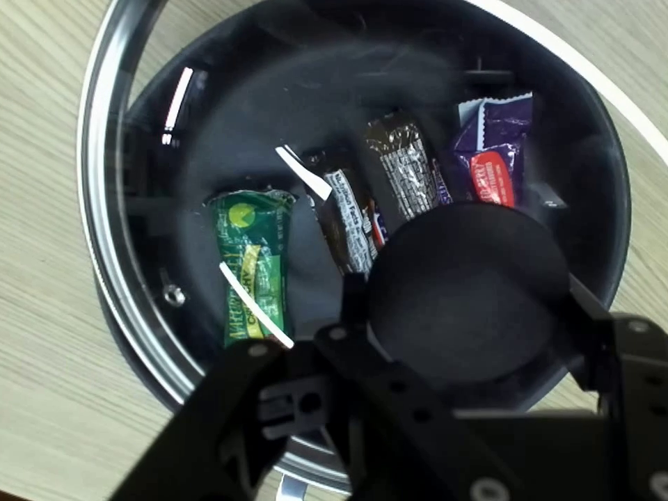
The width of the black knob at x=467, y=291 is 5.6 centimeters.
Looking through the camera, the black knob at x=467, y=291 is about 14.6 centimeters away.
